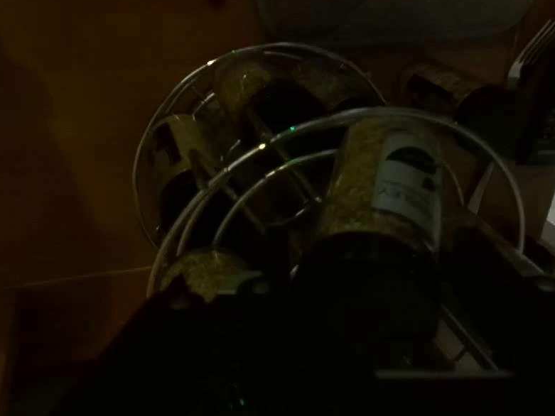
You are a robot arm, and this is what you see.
<question>How far does the camera sit from the spot at pixel column 256, row 15? In centimetres, please. Just the number.</question>
<answer>32.6</answer>
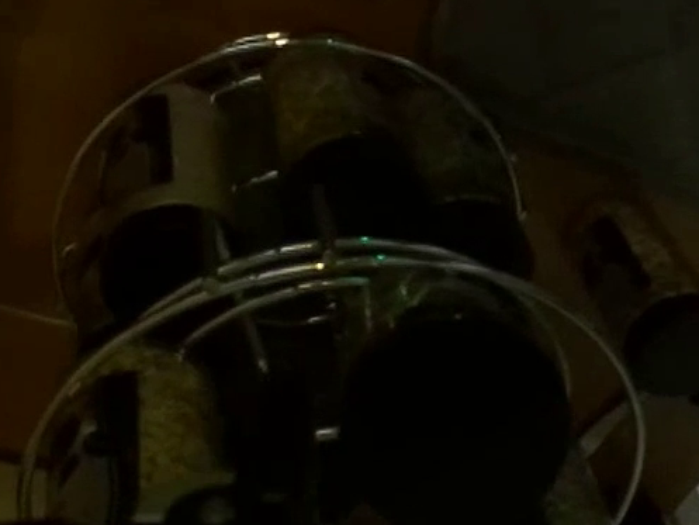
<question>How far does the camera sit from the spot at pixel column 612, row 2? In centimetres, please. Just the number.</question>
<answer>38.8</answer>
